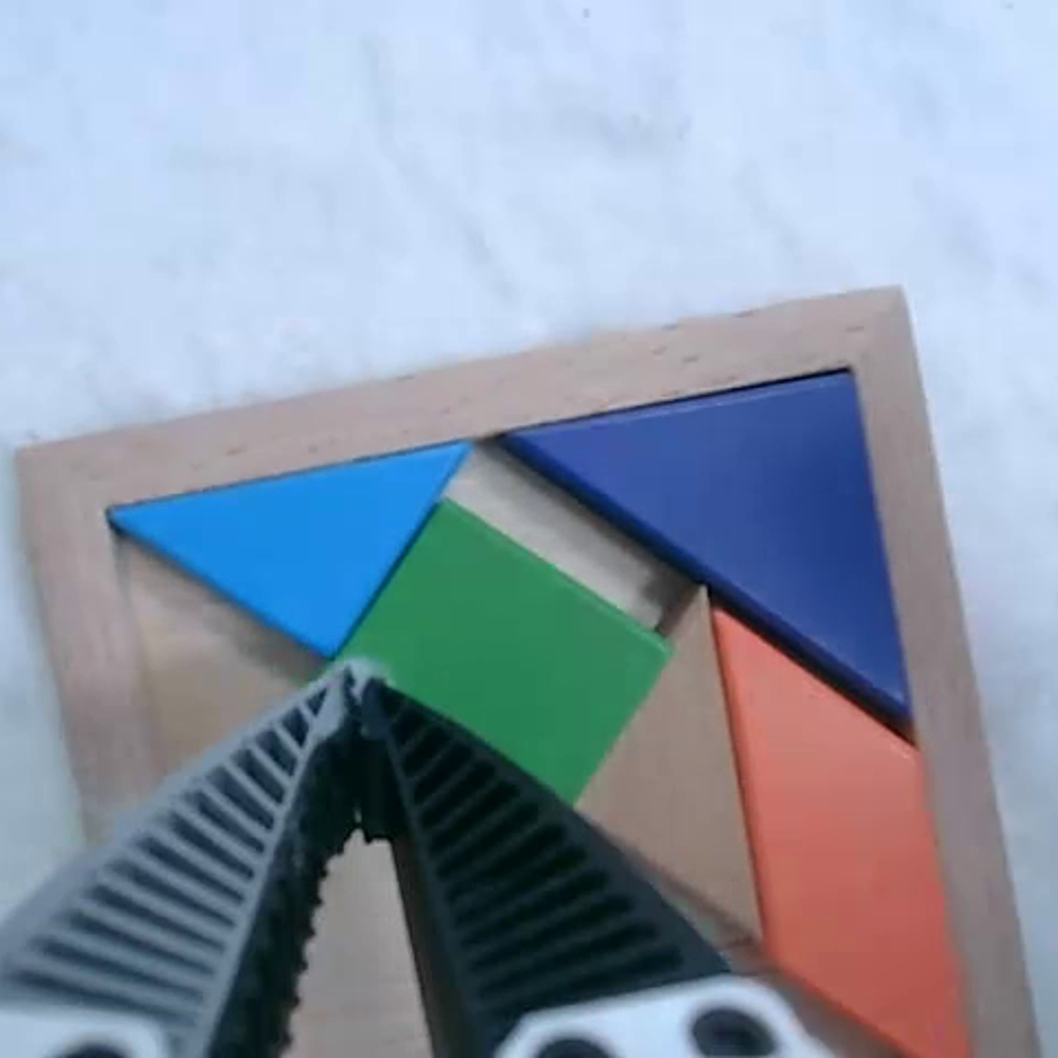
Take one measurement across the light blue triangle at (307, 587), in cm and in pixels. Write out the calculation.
True size ~ 2.4 cm
Endpoints: (287, 474), (319, 654)
Apparent size = sqrt((319 - 287)**2 + (654 - 474)**2) = 183 px
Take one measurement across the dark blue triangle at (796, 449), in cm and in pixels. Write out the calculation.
True size ~ 3.5 cm
Endpoints: (703, 582), (849, 375)
Apparent size = sqrt((849 - 703)**2 + (582 - 375)**2) = 253 px
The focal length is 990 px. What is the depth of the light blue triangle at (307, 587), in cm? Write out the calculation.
Depth = focal length * true size / apparent size = 990 * 2.4 / 183 = 13.0 cm
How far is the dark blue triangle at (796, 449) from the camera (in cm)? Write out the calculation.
Depth = focal length * true size / apparent size = 990 * 3.5 / 253 = 13.7 cm
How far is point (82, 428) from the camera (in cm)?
13.5
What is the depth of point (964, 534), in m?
0.142
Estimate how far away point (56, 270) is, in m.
0.135
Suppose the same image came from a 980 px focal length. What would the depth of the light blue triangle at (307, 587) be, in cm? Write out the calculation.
Depth = focal length * true size / apparent size = 980 * 2.4 / 183 = 12.9 cm
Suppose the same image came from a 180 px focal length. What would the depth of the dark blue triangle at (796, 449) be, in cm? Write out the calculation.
Depth = focal length * true size / apparent size = 180 * 3.5 / 253 = 2.5 cm
